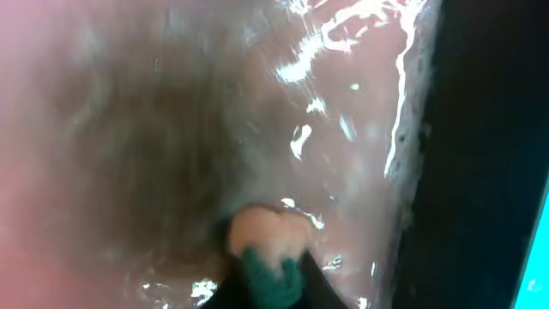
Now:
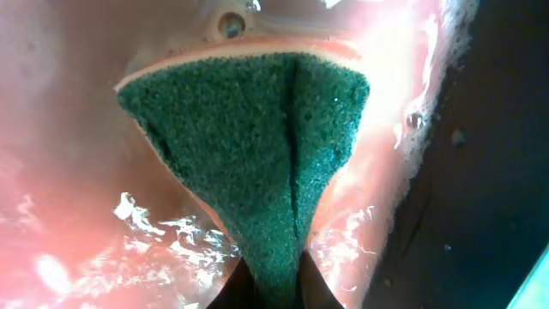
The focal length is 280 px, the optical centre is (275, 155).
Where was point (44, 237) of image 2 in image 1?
out of view
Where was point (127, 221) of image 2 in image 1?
out of view
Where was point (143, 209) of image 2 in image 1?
out of view
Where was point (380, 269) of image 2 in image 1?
out of view
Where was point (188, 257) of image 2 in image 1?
out of view
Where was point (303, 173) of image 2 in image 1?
out of view
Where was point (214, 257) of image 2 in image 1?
out of view
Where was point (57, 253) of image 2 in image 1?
out of view
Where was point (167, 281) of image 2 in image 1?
out of view
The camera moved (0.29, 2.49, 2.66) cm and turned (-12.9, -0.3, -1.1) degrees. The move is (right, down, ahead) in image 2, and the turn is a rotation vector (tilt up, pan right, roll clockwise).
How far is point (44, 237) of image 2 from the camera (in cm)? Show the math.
Match in image 1: out of view, so can't triangulate
Depth by eye ≈ 9.0 cm
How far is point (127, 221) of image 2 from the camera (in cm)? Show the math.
Match in image 1: out of view, so can't triangulate
Depth by eye ≈ 9.0 cm
